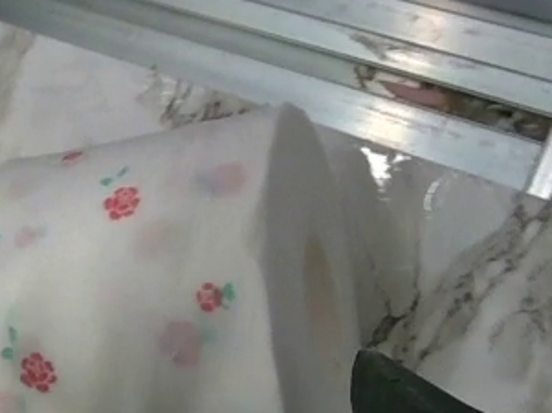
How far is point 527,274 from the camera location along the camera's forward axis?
0.226 metres

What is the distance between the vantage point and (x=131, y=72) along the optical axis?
26.4cm

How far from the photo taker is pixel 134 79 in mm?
263

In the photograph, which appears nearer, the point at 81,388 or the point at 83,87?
the point at 81,388

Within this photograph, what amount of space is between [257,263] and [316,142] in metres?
0.065

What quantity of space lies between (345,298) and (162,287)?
0.076 metres

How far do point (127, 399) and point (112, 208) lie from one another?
42 mm

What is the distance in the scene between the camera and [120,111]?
10.41 inches

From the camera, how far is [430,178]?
23.5 cm

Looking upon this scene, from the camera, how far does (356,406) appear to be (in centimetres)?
14.6

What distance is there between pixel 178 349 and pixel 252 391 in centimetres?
1.7

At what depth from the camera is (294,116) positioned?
180 mm

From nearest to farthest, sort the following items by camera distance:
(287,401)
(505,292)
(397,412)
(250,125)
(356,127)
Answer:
(397,412)
(287,401)
(250,125)
(505,292)
(356,127)

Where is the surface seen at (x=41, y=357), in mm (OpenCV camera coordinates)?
(-52, 33, 152)

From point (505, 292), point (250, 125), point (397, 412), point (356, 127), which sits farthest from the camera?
point (356, 127)

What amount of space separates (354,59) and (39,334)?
6.12 inches

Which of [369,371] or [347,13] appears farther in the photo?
[347,13]

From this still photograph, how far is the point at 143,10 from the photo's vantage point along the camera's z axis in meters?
0.280

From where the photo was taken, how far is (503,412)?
226 mm

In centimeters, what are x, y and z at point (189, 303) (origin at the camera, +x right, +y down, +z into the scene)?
(-1.8, 2.0, 14.4)

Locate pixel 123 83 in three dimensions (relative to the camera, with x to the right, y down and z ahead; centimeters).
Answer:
(-5.6, -4.5, 26.4)

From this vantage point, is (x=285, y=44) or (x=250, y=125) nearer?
(x=250, y=125)

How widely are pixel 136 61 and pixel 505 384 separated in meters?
0.169
